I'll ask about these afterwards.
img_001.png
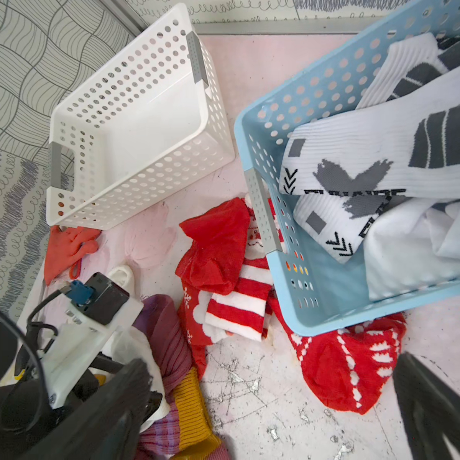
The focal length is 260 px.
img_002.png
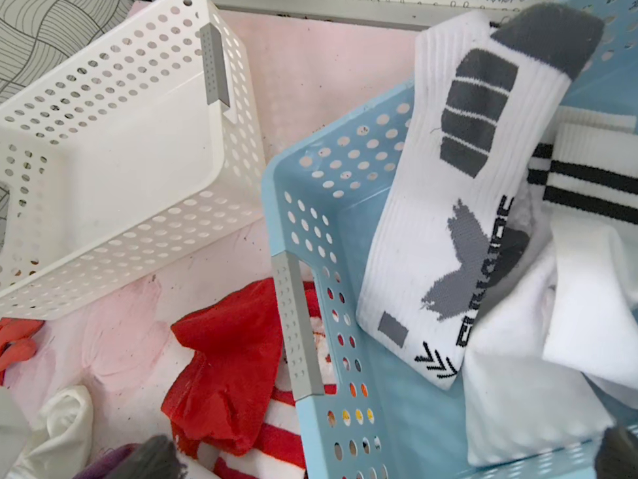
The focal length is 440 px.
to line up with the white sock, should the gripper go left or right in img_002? right
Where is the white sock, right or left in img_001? right
